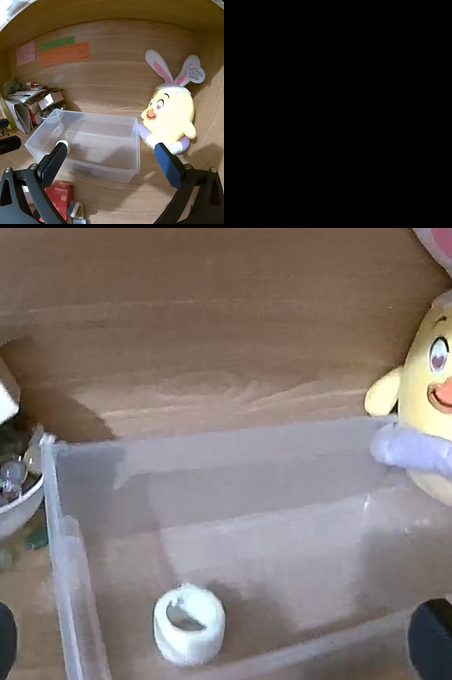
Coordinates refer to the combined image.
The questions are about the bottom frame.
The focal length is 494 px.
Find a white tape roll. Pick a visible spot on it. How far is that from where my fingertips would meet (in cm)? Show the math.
Where the fingertips would meet: at (211, 595), depth ≈ 13.1 cm
White tape roll: at (188, 624), depth ≈ 25.9 cm
Ahead = object depth − fingertip depth = 25.9 − 13.1 = 12.8 cm
Right of the fingertips ≈ -1.3 cm
Down from the fingertips ≈ 5.1 cm
Distance = √(ahead² + right² + down²) = √(12.8² + (-1.3)² + 5.1²) = 13.8 cm
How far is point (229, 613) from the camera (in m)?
0.293
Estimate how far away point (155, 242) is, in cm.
30.7
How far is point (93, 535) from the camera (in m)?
0.324
